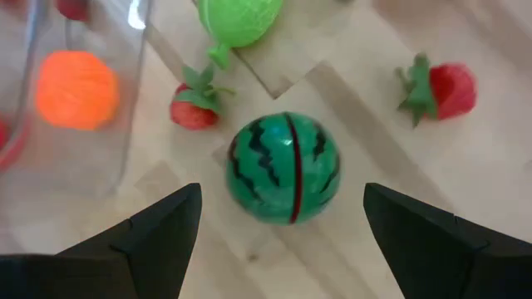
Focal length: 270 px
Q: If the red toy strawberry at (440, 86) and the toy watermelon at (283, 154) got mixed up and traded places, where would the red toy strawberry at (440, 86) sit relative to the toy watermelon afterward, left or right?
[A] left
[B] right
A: [A]
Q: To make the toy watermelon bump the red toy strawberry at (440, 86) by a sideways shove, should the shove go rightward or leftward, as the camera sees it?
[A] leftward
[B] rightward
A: [B]
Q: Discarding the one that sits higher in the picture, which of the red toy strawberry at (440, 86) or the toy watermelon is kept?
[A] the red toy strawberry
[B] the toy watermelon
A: [B]
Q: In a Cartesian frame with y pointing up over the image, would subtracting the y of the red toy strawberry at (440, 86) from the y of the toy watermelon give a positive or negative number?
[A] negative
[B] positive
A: [A]
